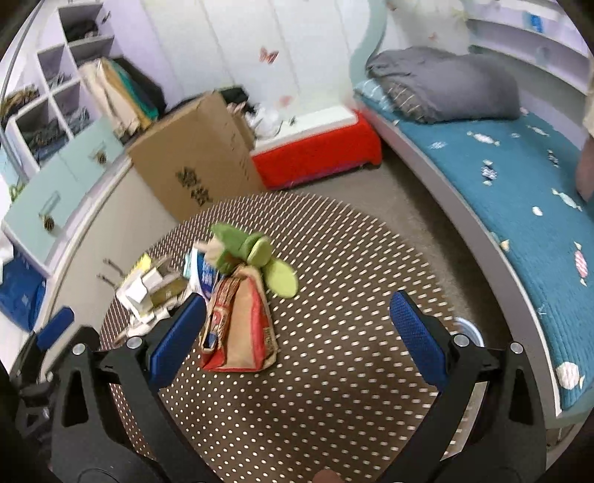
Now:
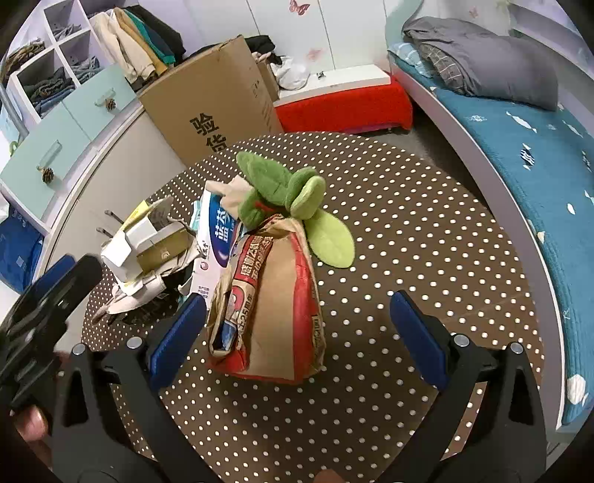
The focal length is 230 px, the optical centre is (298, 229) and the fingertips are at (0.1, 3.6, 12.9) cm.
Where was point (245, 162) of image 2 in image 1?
[217, 231]
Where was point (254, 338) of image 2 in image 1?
[228, 342]
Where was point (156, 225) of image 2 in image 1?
[162, 275]
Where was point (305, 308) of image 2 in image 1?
[258, 322]
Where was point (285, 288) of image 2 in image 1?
[246, 310]
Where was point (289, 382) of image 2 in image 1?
[252, 370]
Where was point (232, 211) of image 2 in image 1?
[212, 263]
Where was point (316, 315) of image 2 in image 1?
[267, 327]
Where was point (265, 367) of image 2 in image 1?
[236, 361]
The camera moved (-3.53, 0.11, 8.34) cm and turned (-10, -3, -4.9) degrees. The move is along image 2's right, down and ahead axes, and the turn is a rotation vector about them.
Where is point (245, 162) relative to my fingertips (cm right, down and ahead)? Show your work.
Same point in image 1: (217, 231)
Lens distortion: too large to triangulate
Estimated depth ≈ 15.6 cm
Right of the camera ≈ -3.8 cm
Down from the camera ≈ -4.8 cm
From the fingertips = (right, down, depth) - fingertips = (-3.8, -4.8, 15.6) - (0.1, 3.6, 12.9) = (-3.9, -8.4, 2.7) cm
Would the fingertips close on that exact spot? no
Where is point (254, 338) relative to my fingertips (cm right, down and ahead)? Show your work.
Same point in image 1: (228, 342)
Lens distortion: too large to triangulate
Estimated depth ≈ 12.2 cm
Right of the camera ≈ -2.6 cm
Down from the camera ≈ 6.4 cm
From the fingertips = (right, down, depth) - fingertips = (-2.6, 6.4, 12.2) - (0.1, 3.6, 12.9) = (-2.7, 2.8, -0.7) cm
Would the fingertips close on that exact spot? no
